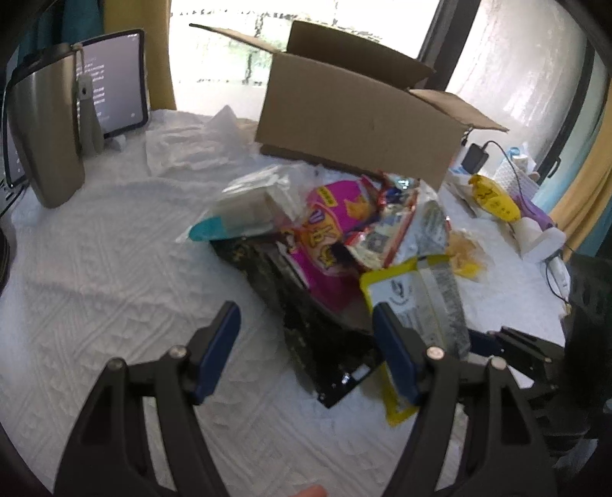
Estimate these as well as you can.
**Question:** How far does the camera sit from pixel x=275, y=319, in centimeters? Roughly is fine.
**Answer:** 14 centimeters

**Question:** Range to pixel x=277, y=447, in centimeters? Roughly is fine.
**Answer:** 9 centimeters

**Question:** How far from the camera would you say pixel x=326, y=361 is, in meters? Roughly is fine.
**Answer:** 0.11 meters

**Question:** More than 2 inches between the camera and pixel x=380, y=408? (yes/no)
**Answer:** Yes

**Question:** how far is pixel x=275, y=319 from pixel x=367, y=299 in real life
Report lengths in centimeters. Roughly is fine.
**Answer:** 6 centimeters

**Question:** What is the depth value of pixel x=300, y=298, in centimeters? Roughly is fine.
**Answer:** 12 centimeters

